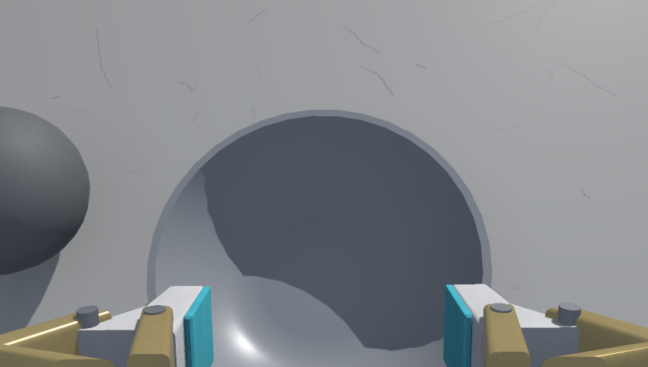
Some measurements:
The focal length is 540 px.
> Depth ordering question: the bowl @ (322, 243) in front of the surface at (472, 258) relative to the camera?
no
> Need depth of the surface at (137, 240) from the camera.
approximately 0.229 m
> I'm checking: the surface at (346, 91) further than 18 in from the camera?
no
